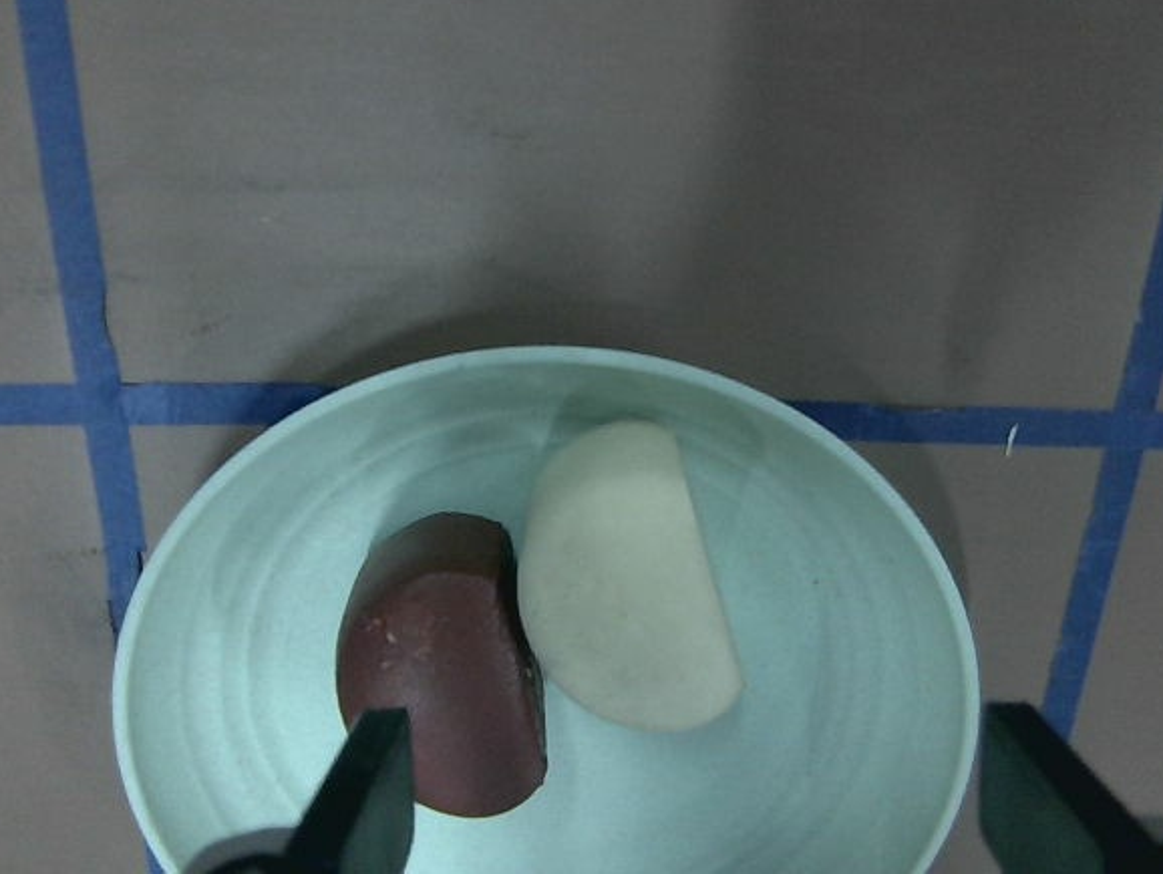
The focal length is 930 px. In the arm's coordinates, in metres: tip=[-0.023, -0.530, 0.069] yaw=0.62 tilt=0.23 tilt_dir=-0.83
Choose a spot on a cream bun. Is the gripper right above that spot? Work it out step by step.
Cream bun: pixel (628, 578)
Spot straight below the gripper: (674, 634)
Error right in the picture ≈ -0.009 m
Error up in the picture ≈ 0.013 m
Picture right, in the arm's axes = (cos(yaw), sin(yaw)) = (cos(0.62), sin(0.62)) = (0.814, 0.581)
Picture up, in the arm's axes = (-sin(yaw), cos(yaw)) = (-0.581, 0.814)
Move = error right × picture right + error up × picture up = -0.009 × (0.814, 0.581) + 0.013 × (-0.581, 0.814) = (-0.015, 0.005) m
Target = tip + move = (-0.023, -0.530) + (-0.015, 0.005) = (-0.038, -0.525) m
Distance to move = √((-0.015)² + 0.005²) = 0.016 m
Lined up (within 0.02 m)? 0.016 < 0.02, so yes
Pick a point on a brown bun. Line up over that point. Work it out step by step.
Brown bun: pixel (445, 665)
Spot straight below the gripper: (674, 634)
Error right in the picture ≈ -0.046 m
Error up in the picture ≈ -0.006 m
Picture right, in the arm's axes = (cos(yaw), sin(yaw)) = (cos(0.62), sin(0.62)) = (0.814, 0.581)
Picture up, in the arm's axes = (-sin(yaw), cos(yaw)) = (-0.581, 0.814)
Move = error right × picture right + error up × picture up = -0.046 × (0.814, 0.581) + (-0.006) × (-0.581, 0.814) = (-0.034, -0.032) m
Target = tip + move = (-0.023, -0.530) + (-0.034, -0.032) = (-0.057, -0.562) m
Distance to move = √((-0.034)² + (-0.032)²) = 0.047 m
Lined up already (within 0.02 m)? 0.047 ≥ 0.02, so no
